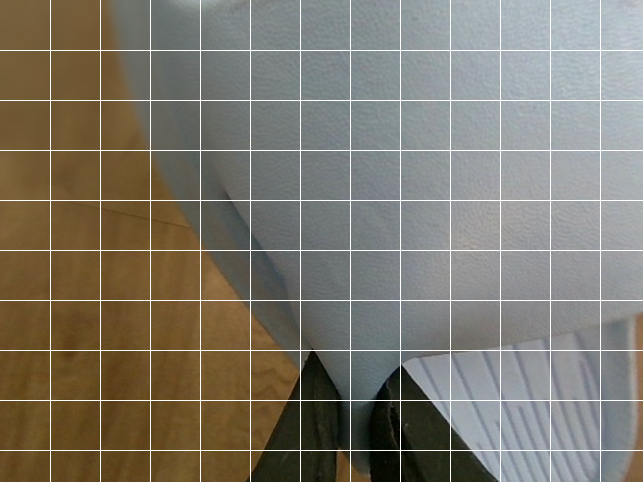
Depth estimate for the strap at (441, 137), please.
That's 7.3 centimetres.
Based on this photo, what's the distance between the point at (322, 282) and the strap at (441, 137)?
It comes to 3.0 centimetres.
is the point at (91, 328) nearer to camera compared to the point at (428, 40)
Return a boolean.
false
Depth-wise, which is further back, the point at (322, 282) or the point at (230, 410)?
The point at (230, 410) is further away.
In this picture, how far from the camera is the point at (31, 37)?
About 33.8 centimetres from the camera.
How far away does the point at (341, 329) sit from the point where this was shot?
Approximately 8.4 centimetres.
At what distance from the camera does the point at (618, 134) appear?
The camera is 7.7 centimetres from the point at (618, 134).
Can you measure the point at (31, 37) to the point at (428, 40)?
Best guess: 36.2 centimetres.
